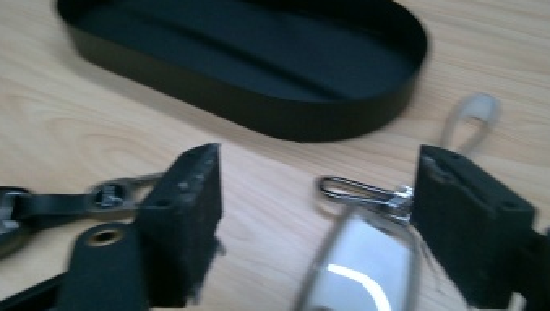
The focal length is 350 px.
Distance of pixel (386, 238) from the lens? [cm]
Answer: 14.8 centimeters, roughly.
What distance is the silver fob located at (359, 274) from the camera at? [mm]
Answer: Estimated at 136 millimeters.
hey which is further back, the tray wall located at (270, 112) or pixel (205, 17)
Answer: Pixel (205, 17), I'd say.
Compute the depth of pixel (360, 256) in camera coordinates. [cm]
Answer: The camera is 14.1 centimeters from pixel (360, 256).
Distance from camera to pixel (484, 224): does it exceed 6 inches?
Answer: no
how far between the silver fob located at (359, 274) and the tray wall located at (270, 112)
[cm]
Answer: The distance is about 9.9 centimeters.
